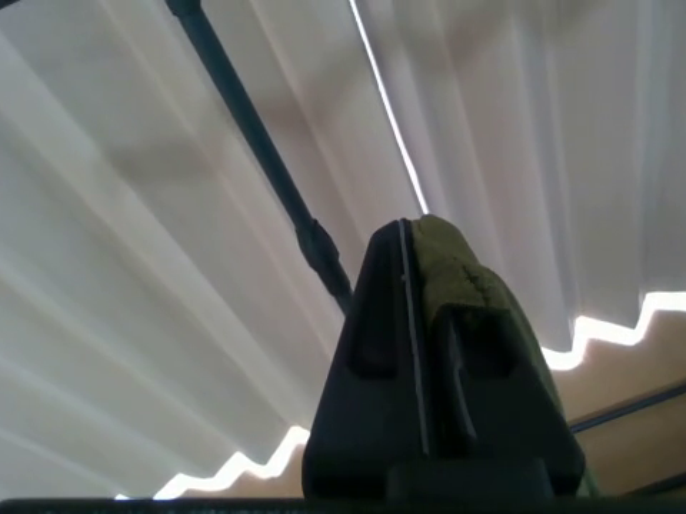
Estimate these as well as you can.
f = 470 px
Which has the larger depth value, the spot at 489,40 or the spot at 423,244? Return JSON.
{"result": "spot at 489,40"}

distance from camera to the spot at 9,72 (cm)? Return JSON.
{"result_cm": 61.0}

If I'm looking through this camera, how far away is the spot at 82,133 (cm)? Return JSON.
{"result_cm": 66.8}

